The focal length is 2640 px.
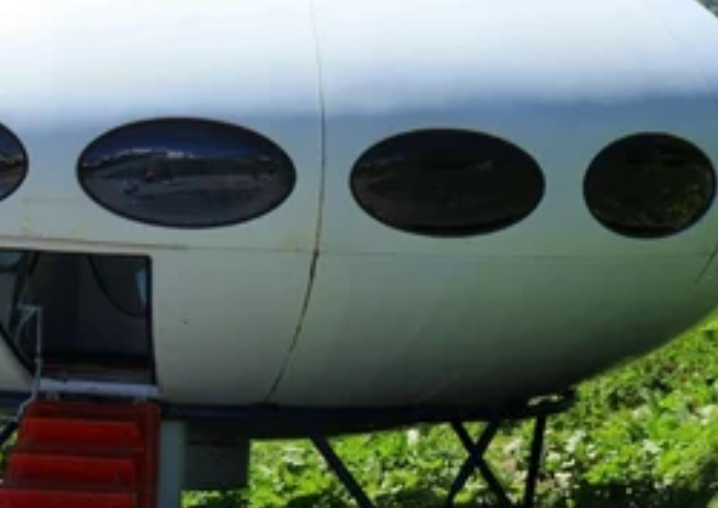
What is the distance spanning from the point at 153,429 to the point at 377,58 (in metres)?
3.18

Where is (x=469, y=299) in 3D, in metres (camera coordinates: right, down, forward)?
(0.74, 0.31, 17.73)

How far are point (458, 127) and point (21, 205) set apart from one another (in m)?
2.88

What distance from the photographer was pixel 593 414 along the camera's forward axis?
73.3 ft

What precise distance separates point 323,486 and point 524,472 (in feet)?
5.37

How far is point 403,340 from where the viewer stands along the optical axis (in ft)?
58.7

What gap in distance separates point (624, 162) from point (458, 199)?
1282mm

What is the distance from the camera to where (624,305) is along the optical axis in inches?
729

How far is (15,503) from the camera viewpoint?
18.2 m

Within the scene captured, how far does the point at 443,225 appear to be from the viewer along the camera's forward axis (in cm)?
1736

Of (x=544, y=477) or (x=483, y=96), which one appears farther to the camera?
(x=544, y=477)

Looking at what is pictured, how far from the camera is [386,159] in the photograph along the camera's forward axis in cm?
1711

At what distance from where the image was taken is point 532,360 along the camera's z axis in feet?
61.0

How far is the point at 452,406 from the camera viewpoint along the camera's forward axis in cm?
1903

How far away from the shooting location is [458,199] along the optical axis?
56.9ft

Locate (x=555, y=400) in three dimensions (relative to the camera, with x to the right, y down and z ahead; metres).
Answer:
(1.47, 1.10, 19.84)

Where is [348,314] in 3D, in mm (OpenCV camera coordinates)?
(-67, 400, 17569)

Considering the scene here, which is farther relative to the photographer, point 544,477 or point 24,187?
point 544,477

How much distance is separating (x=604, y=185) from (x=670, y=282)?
1.24 m

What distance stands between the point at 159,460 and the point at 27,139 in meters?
2.75
